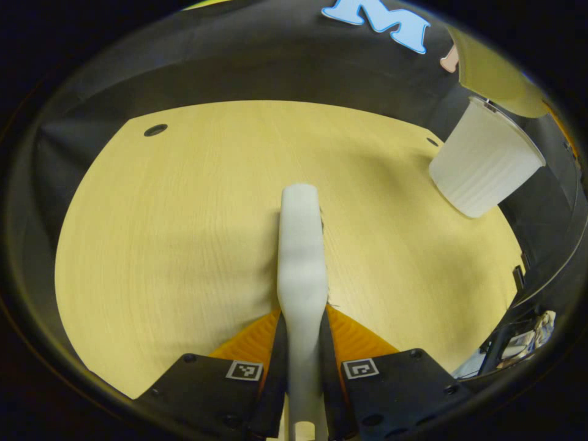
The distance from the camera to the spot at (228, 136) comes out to 308mm.
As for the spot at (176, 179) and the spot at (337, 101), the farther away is the spot at (337, 101).
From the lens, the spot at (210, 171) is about 251mm away.
